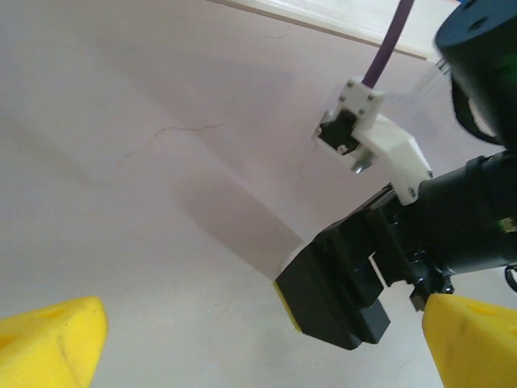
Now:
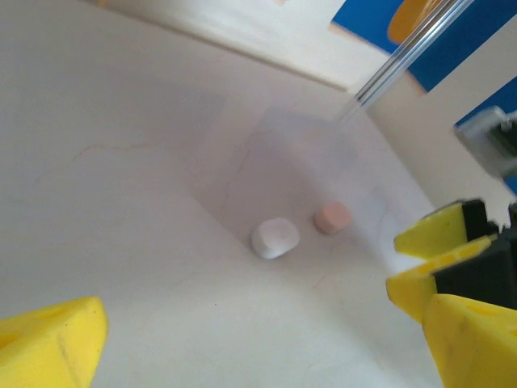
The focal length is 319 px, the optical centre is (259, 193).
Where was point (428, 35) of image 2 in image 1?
out of view
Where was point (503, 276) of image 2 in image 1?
moved
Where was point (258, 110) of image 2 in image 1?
[330, 85]
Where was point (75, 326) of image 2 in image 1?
on the gripper
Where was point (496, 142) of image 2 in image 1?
moved
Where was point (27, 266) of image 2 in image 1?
[111, 249]
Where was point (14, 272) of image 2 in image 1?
[100, 255]
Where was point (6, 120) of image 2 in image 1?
[88, 107]
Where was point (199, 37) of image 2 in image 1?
[265, 12]
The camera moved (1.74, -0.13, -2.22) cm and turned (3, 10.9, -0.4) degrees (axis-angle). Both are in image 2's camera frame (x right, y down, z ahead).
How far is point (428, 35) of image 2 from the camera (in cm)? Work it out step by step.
Same point in image 1: out of view, so can't triangulate
Depth by eye ~ 78.8 cm
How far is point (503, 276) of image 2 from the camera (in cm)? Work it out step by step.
Same point in image 1: it moved, so can't triangulate
Depth by eye ~ 14.7 cm
